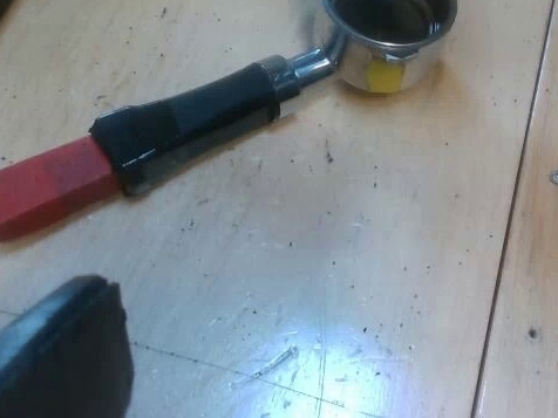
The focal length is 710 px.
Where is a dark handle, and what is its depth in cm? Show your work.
Position in the image: (150, 139)
Edges: (111, 160), (269, 73)
Size in the image = √((269 − 111)² + (160 − 73)²) = 180 px
Real size ≈ 7.1 cm
Distance from the camera = focal length × real size / size in the image = 710 × 7.1 / 180 = 28.0 cm
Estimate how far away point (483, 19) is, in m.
0.346
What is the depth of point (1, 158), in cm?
28.6
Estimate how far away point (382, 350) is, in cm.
27.1
